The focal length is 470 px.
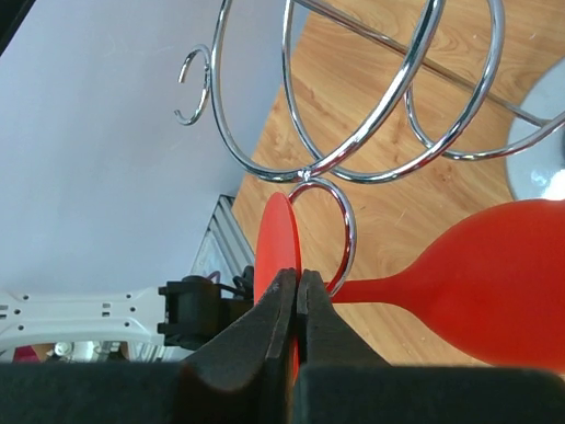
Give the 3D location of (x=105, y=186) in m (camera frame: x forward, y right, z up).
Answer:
(0.824, -0.297, 0.043)

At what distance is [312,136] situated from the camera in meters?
0.657

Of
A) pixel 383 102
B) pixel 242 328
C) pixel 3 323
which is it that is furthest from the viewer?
pixel 3 323

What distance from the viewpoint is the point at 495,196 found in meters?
0.378

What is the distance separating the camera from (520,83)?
0.376 meters

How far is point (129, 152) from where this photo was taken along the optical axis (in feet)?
2.654

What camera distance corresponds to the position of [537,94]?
0.339 meters

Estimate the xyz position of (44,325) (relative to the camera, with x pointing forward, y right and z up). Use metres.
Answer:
(0.543, -0.263, -0.127)

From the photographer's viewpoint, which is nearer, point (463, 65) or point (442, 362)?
point (442, 362)

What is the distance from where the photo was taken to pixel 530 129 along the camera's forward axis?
0.336m

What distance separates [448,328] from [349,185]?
0.397 meters

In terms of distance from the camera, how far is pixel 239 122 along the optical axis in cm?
84.4

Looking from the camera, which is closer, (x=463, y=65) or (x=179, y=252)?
(x=463, y=65)

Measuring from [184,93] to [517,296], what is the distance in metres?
0.707

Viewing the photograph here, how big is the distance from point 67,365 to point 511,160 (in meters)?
0.368

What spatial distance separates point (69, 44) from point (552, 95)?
642 mm

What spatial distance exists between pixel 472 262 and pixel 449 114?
30.6 centimetres

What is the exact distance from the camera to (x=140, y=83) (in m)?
0.759

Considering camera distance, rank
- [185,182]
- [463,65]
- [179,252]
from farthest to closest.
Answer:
[179,252] → [185,182] → [463,65]

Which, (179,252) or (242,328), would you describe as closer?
(242,328)

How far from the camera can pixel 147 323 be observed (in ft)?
1.867

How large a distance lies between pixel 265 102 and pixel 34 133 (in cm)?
36.7

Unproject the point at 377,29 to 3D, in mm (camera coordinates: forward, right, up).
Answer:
(566, 116, 222)
